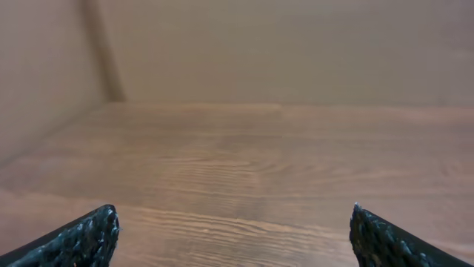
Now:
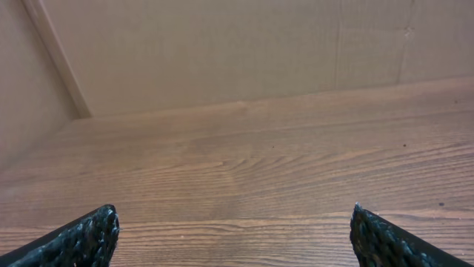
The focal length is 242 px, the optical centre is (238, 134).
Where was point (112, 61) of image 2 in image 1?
[153, 49]
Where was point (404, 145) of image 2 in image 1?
[444, 172]
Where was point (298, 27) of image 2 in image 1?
[342, 36]
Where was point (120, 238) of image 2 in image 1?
[145, 222]
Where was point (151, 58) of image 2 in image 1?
[190, 51]
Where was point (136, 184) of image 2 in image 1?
[164, 172]
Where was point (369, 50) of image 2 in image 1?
[414, 67]
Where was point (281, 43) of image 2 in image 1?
[322, 50]
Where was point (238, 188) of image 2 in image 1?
[264, 191]
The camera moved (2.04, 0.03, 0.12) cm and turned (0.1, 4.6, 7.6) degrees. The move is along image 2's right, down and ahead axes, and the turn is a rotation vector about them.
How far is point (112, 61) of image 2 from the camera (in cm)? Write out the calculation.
Match in image 1: (153, 49)
Lens distortion: small
Corrected for the turn = (153, 49) rotated by (-0.1, -4.6, -7.6) degrees = (120, 60)
Shift in x = 120 - 112 = 8 px, too small to triangulate
Depth by eye ≈ 60.4 cm
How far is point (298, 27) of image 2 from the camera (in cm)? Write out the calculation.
Match in image 1: (342, 36)
Lens distortion: small
Corrected for the turn = (342, 36) rotated by (-0.1, -4.6, -7.6) degrees = (306, 28)
Shift in x = 306 - 298 = 8 px, too small to triangulate
Depth by eye ≈ 53.5 cm
